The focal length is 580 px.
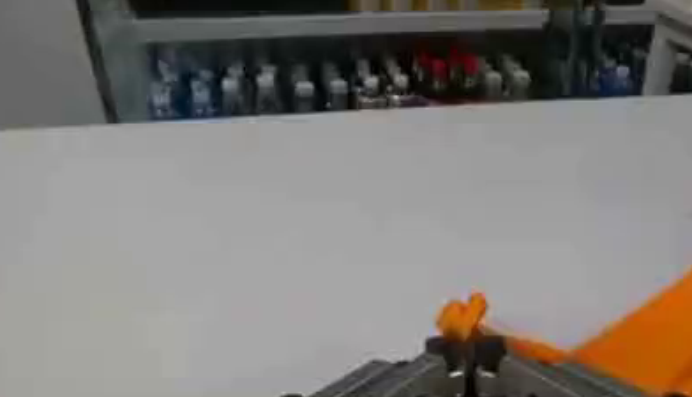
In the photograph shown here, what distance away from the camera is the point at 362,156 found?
484 mm

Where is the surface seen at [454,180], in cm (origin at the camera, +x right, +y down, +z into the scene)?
(8.4, -1.4, 44.1)

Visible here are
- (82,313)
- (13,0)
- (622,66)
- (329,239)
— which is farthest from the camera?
(13,0)

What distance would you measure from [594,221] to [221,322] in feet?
0.813

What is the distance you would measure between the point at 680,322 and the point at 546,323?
7.0cm

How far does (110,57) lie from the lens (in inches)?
45.80

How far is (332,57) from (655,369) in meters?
1.284

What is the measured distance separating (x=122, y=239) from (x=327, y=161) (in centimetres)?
16.1

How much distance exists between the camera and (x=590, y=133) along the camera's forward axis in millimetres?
507

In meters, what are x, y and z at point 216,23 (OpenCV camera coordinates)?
(-0.252, -0.347, 1.204)

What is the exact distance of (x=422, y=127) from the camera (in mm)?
531

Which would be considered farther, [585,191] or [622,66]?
[622,66]

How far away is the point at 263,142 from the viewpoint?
1.691 feet

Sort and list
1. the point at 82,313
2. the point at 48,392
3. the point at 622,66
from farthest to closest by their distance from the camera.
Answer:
the point at 622,66 → the point at 82,313 → the point at 48,392

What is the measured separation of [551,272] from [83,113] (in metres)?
1.789

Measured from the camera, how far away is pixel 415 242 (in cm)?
37.0

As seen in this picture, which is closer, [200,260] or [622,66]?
[200,260]

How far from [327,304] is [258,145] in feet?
0.723

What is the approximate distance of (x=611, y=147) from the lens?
0.480m

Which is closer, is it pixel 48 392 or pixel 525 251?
pixel 48 392

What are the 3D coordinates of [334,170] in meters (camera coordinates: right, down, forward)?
(-0.007, -0.022, 0.464)

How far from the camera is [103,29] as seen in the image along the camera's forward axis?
1.128 m

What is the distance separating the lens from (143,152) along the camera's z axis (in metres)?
0.507
